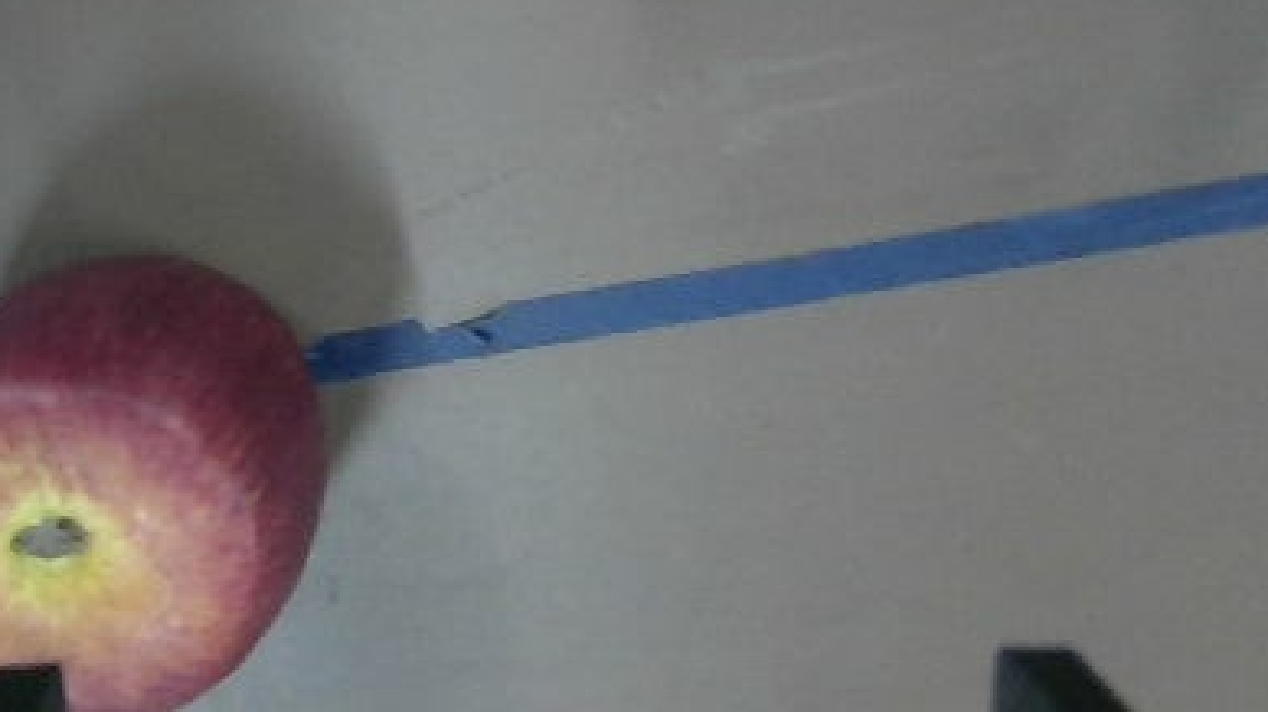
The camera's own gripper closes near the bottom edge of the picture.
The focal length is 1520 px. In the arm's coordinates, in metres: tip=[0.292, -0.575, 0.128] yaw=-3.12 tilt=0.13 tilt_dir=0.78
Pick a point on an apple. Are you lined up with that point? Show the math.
Apple: at (99, 475)
Spot straight below the gripper: (538, 304)
Error right in the picture ≈ -0.068 m
Error up in the picture ≈ -0.011 m
Picture right, in the arm's axes = (cos(yaw), sin(yaw)) = (cos(-3.12), sin(-3.12)) = (-1.000, -0.022)
Picture up, in the arm's axes = (-sin(yaw), cos(yaw)) = (0.022, -1.000)
Move = error right × picture right + error up × picture up = -0.068 × (-1.000, -0.022) + (-0.011) × (0.022, -1.000) = (0.068, 0.012) m
Target = tip + move = (0.292, -0.575) + (0.068, 0.012) = (0.360, -0.563) m
Length of the move = √(0.068² + 0.012²) = 0.069 m
Lined up (within 0.02 m)? 0.069 ≥ 0.02, so no
